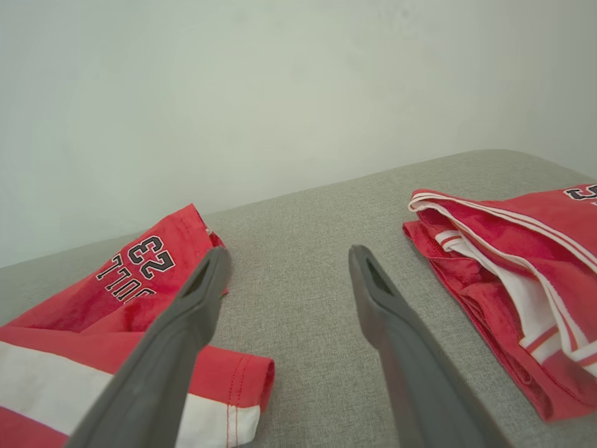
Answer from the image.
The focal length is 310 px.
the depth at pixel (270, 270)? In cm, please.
28.0 centimeters
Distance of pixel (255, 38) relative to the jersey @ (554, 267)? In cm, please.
52.9 centimeters
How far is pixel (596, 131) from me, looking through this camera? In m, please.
0.618 meters
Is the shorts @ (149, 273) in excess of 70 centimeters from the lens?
no
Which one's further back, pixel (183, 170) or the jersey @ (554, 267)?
pixel (183, 170)
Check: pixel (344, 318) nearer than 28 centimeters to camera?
yes
